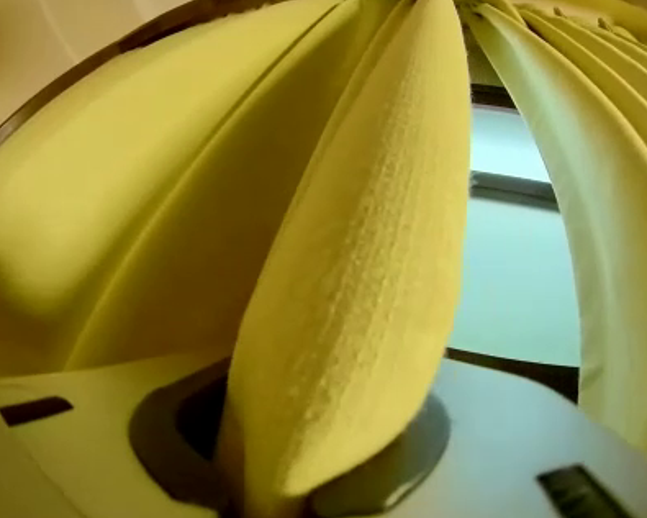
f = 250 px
Looking through the camera, pixel 516,168 is about 31 cm away.
Pixel 497,207 has a depth from the camera of 29 cm.
Measured in 3D, the distance from pixel 82,74 to pixel 484,125 is 132 cm.
The camera is separated from pixel 484,125 by 36 cm.
The range from the camera to pixel 500,274 is 25 cm.
Pixel 503,320 and pixel 176,28 differ in depth, and the closer of them is pixel 503,320.
Relative to the camera, pixel 82,74 sits at a depth of 52 cm.
